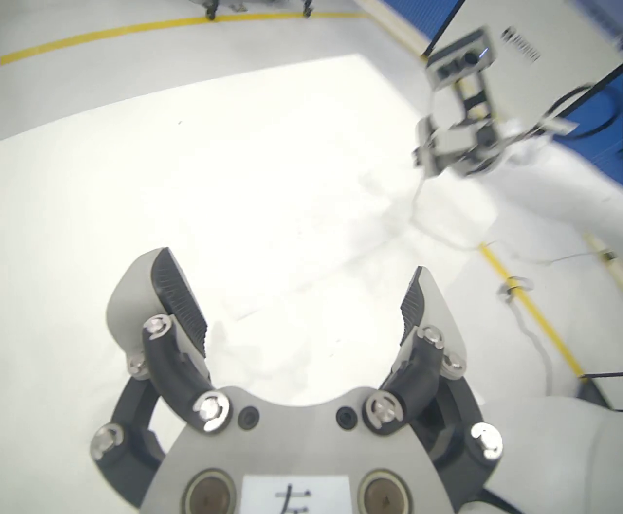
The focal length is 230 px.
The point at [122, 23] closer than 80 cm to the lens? No
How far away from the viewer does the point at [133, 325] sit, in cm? 7.9
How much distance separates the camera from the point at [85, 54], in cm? 117.7
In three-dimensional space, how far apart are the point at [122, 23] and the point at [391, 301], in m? 2.254
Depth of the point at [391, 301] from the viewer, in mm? 388
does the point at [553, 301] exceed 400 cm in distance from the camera No
